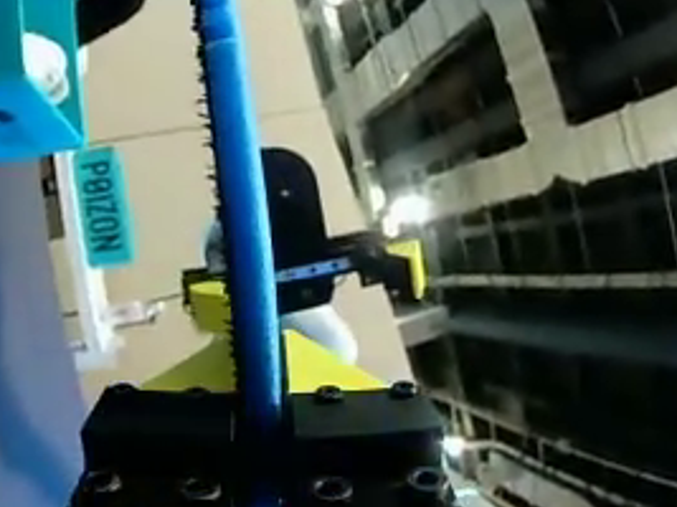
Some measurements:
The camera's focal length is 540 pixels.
Q: Guess how far the spot at pixel (x=657, y=11) is from the lens. (in feet) Digits only.
A: 11
Q: how much farther is the spot at pixel (x=483, y=171) compared to the spot at pixel (x=92, y=252)
(in feet) Digits only.
A: 13
Q: Which of the two, the spot at pixel (x=120, y=280) or the spot at pixel (x=44, y=297), is further from the camera?
A: spot at pixel (x=120, y=280)
Q: Estimate depth: the spot at pixel (x=536, y=19). (in feet) Digits only.
A: 15
Q: How much distance separates the camera from the spot at pixel (x=561, y=422) in feet? Digits only.
A: 18
Q: If you measured straight from the spot at pixel (x=44, y=297) to the spot at pixel (x=120, y=280) with a ruler, what would you get in feet? Digits only.
A: 5
Q: What is the true 3D distance from the spot at pixel (x=536, y=19) to the spot at pixel (x=92, y=252) in feet? Digits only.
A: 15
